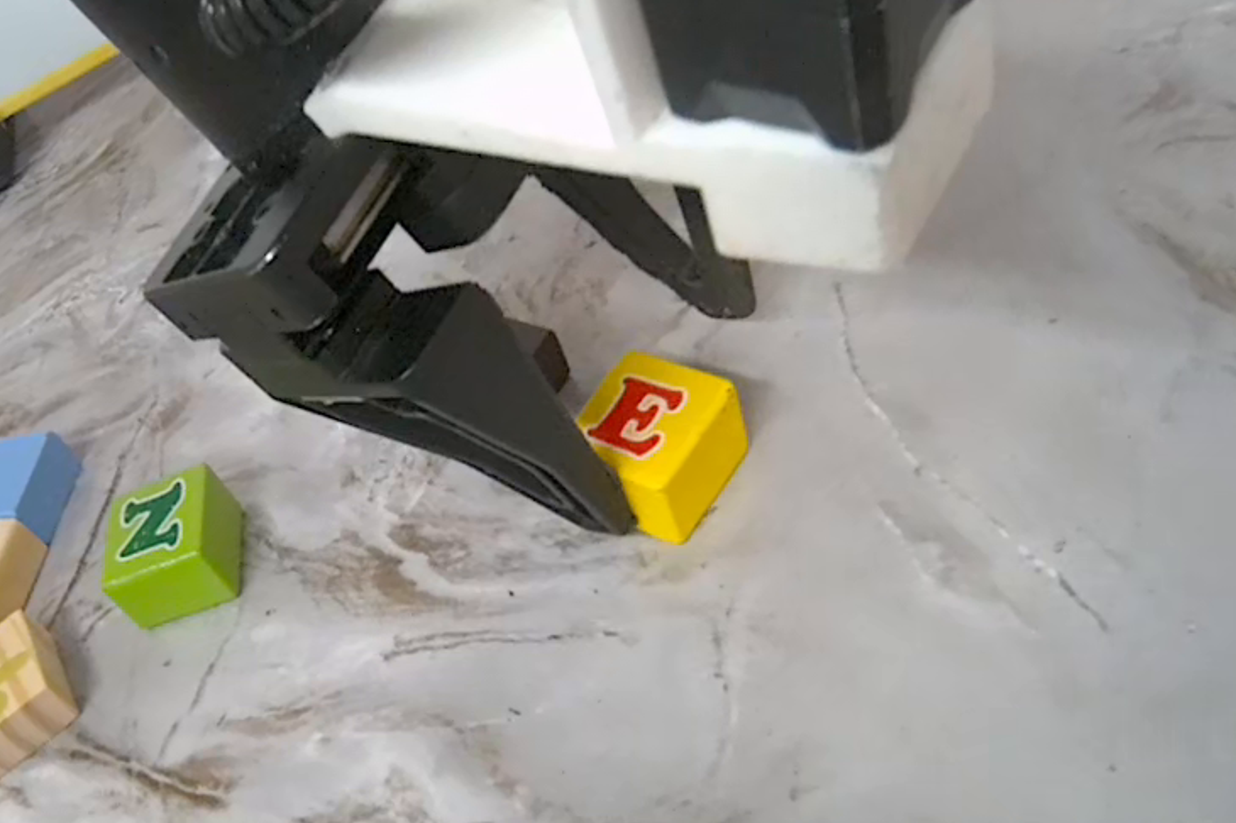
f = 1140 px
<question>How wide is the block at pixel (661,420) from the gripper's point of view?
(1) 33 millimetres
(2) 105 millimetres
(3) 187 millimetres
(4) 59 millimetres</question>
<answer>(1)</answer>
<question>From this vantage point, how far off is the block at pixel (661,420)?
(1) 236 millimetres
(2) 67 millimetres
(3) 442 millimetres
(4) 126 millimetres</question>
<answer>(1)</answer>
